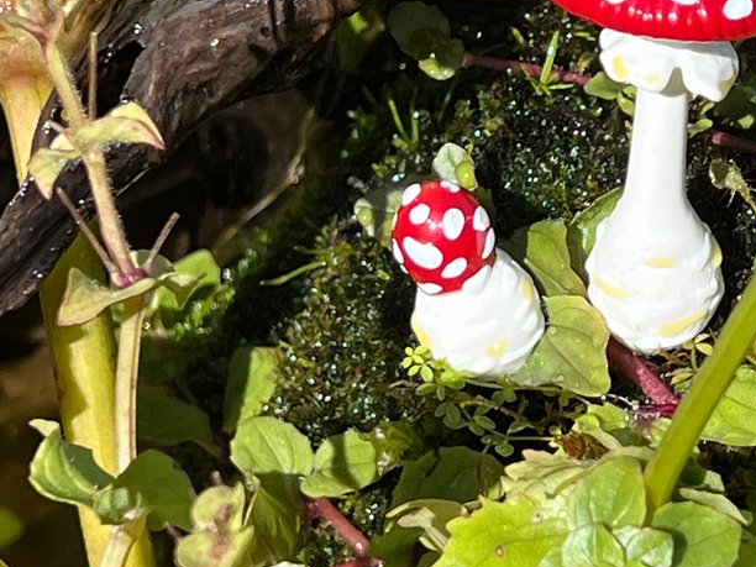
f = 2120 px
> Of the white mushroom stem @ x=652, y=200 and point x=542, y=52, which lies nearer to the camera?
the white mushroom stem @ x=652, y=200
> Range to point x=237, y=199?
11.7 inches
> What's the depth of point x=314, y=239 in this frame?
11.0 inches
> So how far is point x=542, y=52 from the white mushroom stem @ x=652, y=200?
1.9 inches
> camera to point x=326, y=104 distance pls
11.5 inches
